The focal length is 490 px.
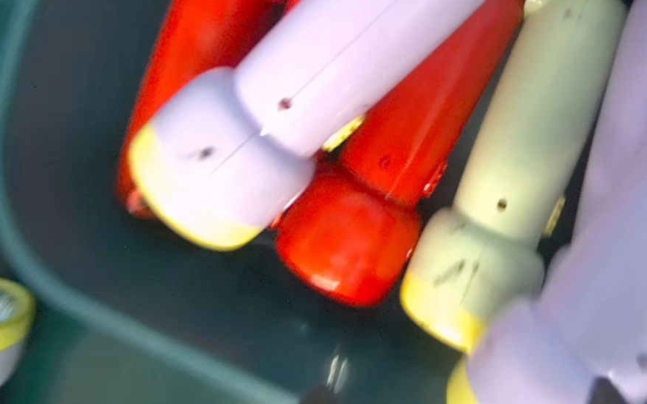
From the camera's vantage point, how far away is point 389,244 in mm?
170

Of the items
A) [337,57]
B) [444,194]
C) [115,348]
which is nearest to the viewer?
[337,57]

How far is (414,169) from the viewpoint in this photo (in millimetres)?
170

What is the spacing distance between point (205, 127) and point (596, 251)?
109mm

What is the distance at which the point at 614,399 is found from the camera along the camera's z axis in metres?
0.08

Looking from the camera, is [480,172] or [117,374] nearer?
[480,172]

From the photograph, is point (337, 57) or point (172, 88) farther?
point (172, 88)

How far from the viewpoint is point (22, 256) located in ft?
0.59

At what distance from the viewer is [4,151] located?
0.19 metres

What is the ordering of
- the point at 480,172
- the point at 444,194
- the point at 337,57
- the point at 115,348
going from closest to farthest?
1. the point at 337,57
2. the point at 480,172
3. the point at 444,194
4. the point at 115,348

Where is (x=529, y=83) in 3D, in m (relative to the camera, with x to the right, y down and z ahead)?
(0.070, -0.038, 0.155)

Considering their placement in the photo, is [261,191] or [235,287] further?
[235,287]

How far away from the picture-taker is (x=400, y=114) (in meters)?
0.17

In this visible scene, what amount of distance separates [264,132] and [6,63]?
0.09 metres

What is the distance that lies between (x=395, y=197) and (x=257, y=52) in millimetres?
63

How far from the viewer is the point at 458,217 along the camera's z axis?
164 millimetres

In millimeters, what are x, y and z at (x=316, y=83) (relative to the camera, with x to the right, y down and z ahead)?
(-1, -32, 143)

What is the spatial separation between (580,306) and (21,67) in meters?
0.19

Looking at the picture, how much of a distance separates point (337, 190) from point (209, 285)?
5.7cm

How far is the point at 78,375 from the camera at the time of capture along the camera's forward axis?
0.862 ft

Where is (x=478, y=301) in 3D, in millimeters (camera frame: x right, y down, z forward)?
(50, 30, 155)

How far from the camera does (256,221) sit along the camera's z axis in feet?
0.51

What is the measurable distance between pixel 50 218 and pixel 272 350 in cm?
8.3
